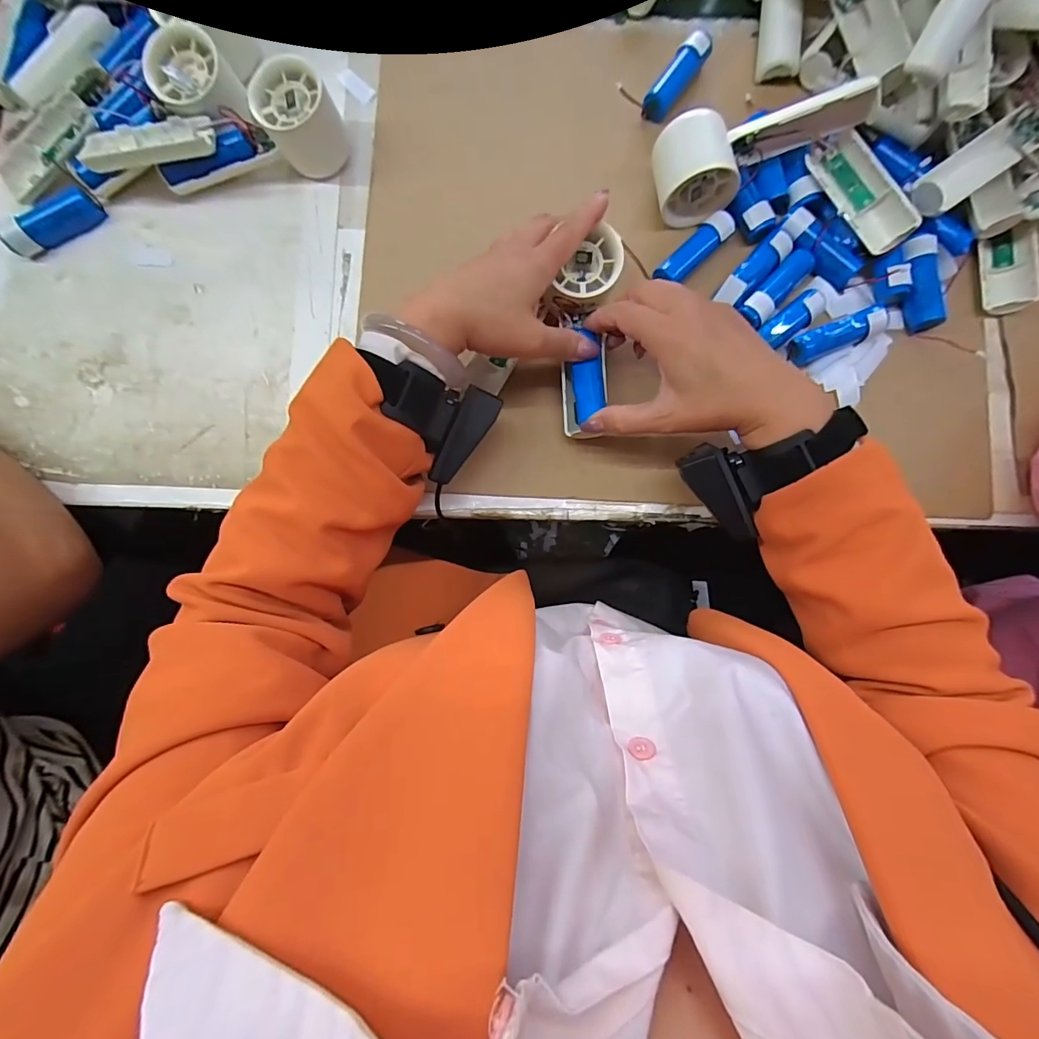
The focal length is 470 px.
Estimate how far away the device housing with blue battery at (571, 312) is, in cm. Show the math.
Opposite edges: (598, 223), (571, 438)
Real span: about 16.2 cm
Apparent span = sqrt((598 - 571)^2 + (438 - 223)^2) = 217 px
Depth = focal length * real span / apparent span = 470 * 16.2 / 217 = 35.1 cm
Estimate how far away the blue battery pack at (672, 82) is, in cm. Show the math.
Opposite edges: (708, 32), (646, 120)
Real span: about 8.9 cm
Apparent span = sqrt((708 - 646)^2 + (120 - 32)^2) = 108 px
Depth = focal length * real span / apparent span = 470 * 8.9 / 108 = 38.7 cm
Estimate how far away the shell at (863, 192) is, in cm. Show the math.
Opposite edges: (821, 139), (901, 242)
Real span: about 9.9 cm
Apparent span = sqrt((901 - 821)^2 + (242 - 139)^2) = 130 px
Depth = focal length * real span / apparent span = 470 * 9.9 / 130 = 35.8 cm
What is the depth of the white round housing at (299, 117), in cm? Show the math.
Opposite edges: (261, 64), (341, 170)
Real span: about 10.6 cm
Apparent span = sqrt((341 - 261)^2 + (170 - 64)^2) = 133 px
Depth = focal length * real span / apparent span = 470 * 10.6 / 133 = 37.5 cm
